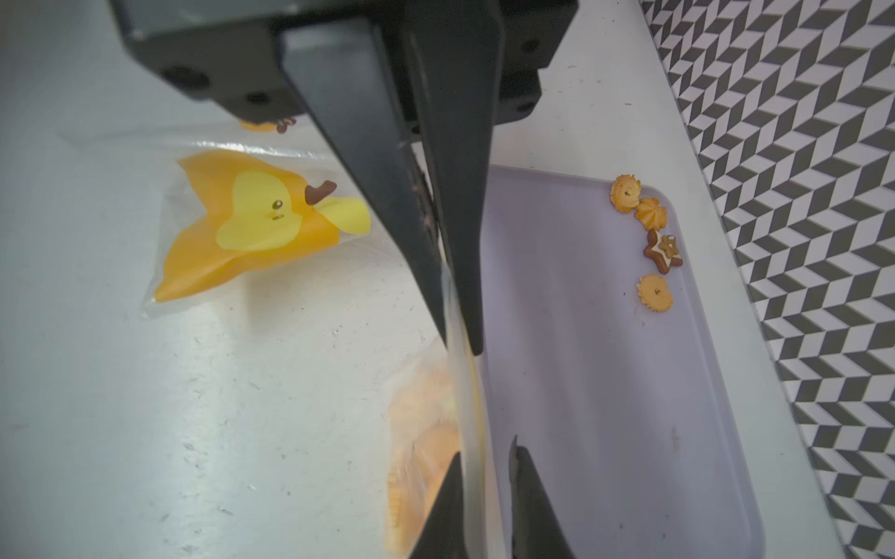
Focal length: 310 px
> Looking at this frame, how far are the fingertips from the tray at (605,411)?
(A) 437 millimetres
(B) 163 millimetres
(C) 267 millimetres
C
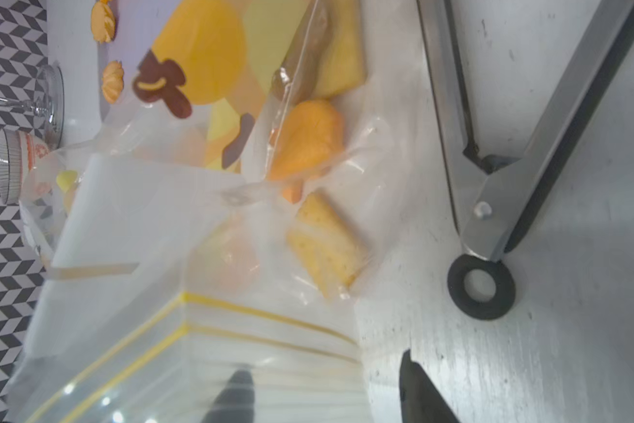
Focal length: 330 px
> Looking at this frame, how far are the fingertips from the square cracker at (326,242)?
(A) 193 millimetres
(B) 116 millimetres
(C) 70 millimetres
C
